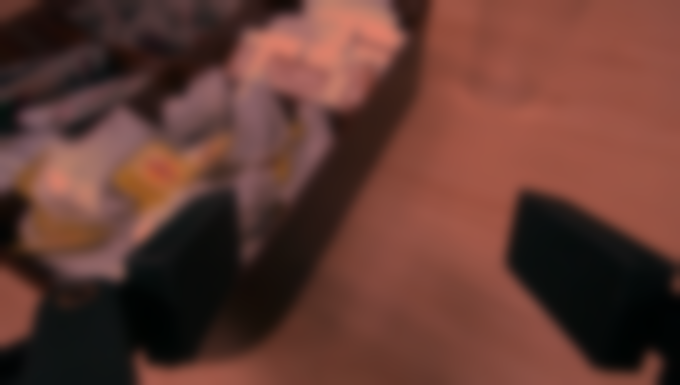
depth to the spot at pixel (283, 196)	15.0 cm
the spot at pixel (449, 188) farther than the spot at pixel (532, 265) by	11.4 cm
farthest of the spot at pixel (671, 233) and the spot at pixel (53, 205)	the spot at pixel (671, 233)
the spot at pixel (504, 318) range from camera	15.7 cm
